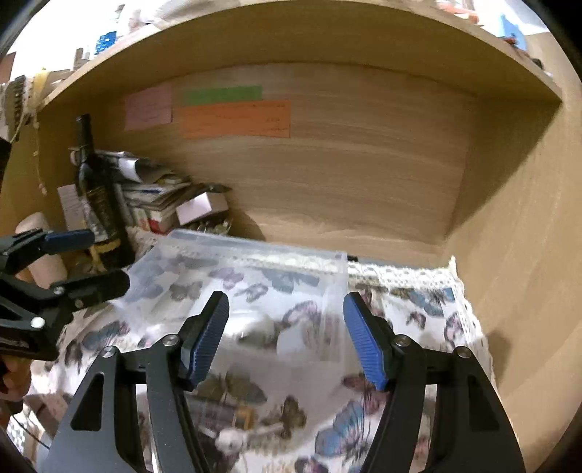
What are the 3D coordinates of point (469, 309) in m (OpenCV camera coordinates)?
(0.260, 0.095, 0.226)

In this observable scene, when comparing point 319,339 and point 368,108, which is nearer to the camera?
point 319,339

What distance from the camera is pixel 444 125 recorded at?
0.866 ft

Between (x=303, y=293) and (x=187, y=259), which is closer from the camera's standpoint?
(x=303, y=293)

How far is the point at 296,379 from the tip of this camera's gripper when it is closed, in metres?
0.132

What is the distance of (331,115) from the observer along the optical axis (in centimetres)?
31.0

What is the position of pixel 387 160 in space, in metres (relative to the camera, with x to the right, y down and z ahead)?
(0.167, -0.133, 0.325)

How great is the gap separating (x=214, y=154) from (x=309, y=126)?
0.592 feet

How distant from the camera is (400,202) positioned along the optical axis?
35.5 centimetres

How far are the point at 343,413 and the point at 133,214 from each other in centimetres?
43.8

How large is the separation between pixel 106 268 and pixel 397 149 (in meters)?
0.565

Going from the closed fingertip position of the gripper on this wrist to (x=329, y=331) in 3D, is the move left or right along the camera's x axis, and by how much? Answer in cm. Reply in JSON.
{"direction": "right", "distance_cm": 5.3}

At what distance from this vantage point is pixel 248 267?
1.183 feet

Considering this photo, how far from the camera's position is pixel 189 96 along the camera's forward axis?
0.328 m

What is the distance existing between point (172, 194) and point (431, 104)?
1.541 ft

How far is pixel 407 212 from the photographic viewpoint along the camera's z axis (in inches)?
14.16

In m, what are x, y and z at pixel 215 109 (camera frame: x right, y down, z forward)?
(-0.125, -0.234, 0.337)

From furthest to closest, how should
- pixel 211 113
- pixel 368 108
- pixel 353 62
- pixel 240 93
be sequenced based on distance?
pixel 211 113 → pixel 240 93 → pixel 368 108 → pixel 353 62

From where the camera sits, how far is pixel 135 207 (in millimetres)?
333

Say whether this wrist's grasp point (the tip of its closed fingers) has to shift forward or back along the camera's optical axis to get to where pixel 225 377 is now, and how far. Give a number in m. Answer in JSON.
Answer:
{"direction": "forward", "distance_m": 0.071}

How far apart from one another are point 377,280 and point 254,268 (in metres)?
0.203

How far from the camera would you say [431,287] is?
0.309m

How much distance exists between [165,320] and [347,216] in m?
0.339

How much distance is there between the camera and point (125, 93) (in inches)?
12.94

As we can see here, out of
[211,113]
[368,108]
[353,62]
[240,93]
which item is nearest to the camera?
[353,62]

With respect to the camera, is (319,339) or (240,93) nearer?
(319,339)

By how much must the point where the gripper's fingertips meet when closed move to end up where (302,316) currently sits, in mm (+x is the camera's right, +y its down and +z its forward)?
(21, 62, 154)
